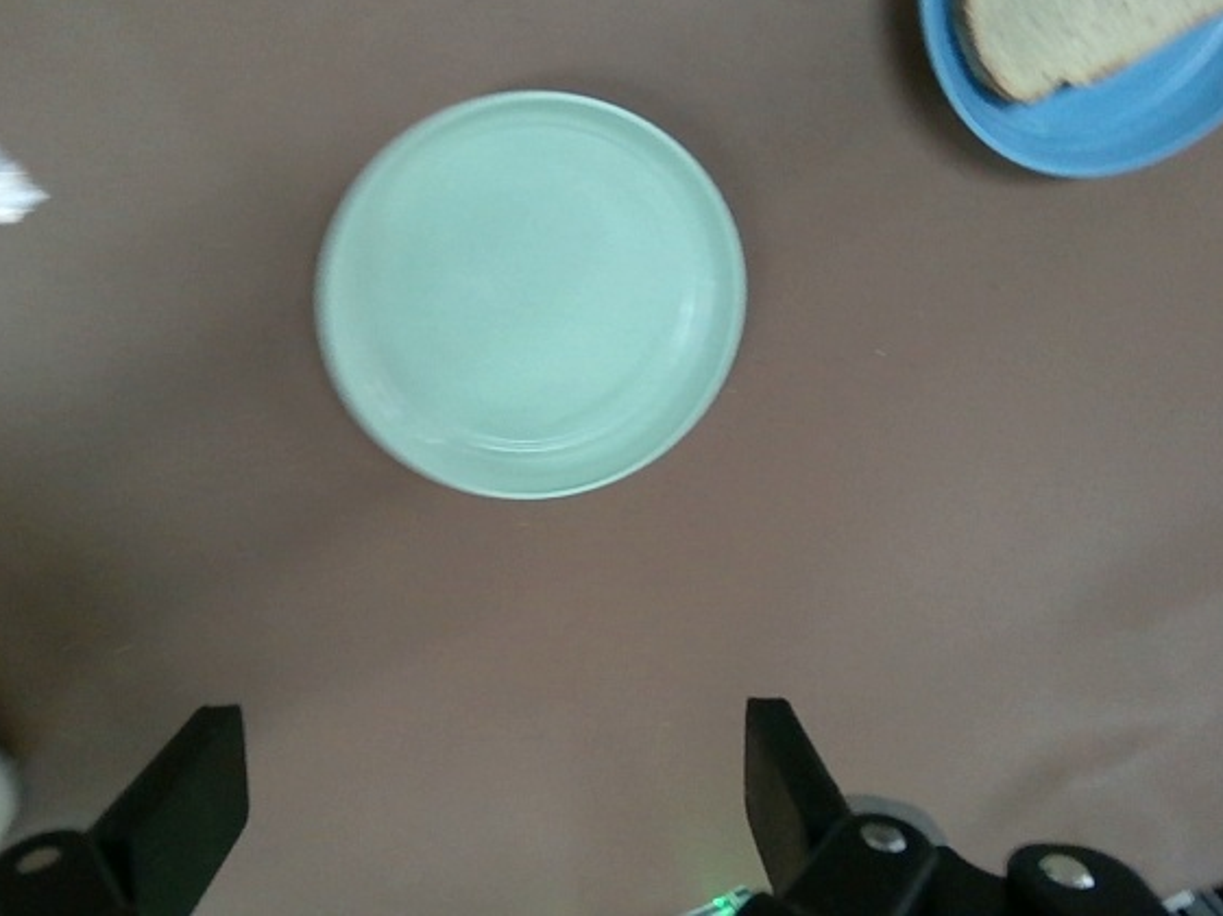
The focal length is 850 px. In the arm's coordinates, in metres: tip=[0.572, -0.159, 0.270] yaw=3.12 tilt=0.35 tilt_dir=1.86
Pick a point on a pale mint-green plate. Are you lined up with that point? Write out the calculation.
Pale mint-green plate: pixel (533, 295)
Where the gripper would land: (467, 299)
Offset right in the picture ≈ 0.032 m
Offset up in the picture ≈ 0.000 m
Picture right, in the arm's axes = (cos(yaw), sin(yaw)) = (cos(3.12), sin(3.12)) = (-1.000, 0.022)
Picture up, in the arm's axes = (-sin(yaw), cos(yaw)) = (-0.022, -1.000)
Move = offset right * picture right + offset up * picture up = 0.032 * (-1.000, 0.022) + 0.000 * (-0.022, -1.000) = (-0.032, 0.001) m
New position = tip + move = (0.572, -0.159) + (-0.032, 0.001) = (0.540, -0.158) m
Distance to move = sqrt((-0.032)^2 + 0.001^2) = 0.032 m
Lined up (within 0.02 m)? 0.032 >= 0.02, so no
